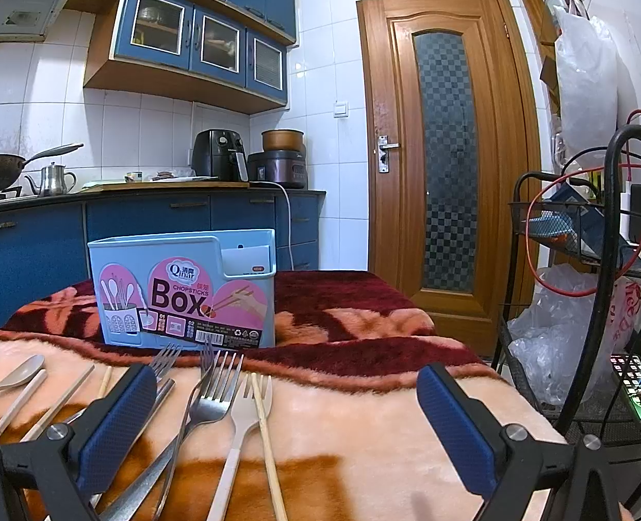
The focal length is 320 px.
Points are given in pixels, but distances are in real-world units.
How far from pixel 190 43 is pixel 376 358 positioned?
4.720ft

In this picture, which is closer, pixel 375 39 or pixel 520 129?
pixel 520 129

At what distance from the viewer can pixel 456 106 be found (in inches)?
49.58

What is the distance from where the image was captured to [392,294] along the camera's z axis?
1.507ft

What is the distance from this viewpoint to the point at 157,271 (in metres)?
0.258

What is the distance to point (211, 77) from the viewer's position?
1.203 meters

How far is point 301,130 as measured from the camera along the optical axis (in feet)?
5.628

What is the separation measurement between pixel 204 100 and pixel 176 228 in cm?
93.8

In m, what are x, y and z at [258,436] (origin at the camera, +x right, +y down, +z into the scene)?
(-0.035, 0.105, 0.165)

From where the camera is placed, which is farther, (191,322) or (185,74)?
(185,74)

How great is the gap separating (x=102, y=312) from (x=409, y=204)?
1364 mm

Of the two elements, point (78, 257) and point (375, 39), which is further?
point (375, 39)

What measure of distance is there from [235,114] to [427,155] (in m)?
1.159

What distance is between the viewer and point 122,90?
3.577 feet

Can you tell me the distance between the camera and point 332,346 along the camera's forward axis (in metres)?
0.284

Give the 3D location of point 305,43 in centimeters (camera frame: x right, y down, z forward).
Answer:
(-5.1, -131.9, 158.9)

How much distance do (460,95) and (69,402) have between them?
5.363 feet

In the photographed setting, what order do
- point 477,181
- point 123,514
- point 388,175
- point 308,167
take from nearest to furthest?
1. point 123,514
2. point 477,181
3. point 388,175
4. point 308,167

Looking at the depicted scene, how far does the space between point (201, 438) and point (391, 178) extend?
4.688ft

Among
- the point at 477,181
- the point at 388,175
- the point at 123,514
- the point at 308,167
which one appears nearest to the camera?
the point at 123,514

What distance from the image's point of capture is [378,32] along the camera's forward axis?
1.301 metres

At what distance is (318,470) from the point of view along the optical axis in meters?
0.138

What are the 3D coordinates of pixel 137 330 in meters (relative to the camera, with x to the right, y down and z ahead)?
(-0.176, 0.068, 0.265)
